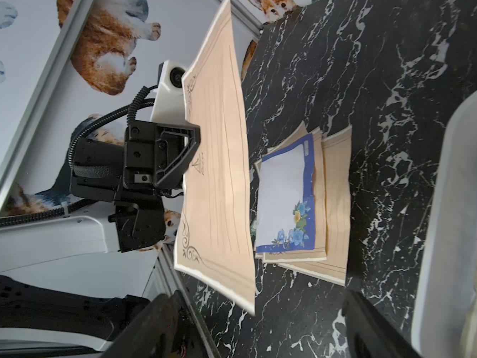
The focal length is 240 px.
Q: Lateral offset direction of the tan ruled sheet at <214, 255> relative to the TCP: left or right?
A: Left
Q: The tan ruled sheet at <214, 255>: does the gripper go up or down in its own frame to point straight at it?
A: Down
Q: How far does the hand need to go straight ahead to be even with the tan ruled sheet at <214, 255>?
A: 7.7 cm
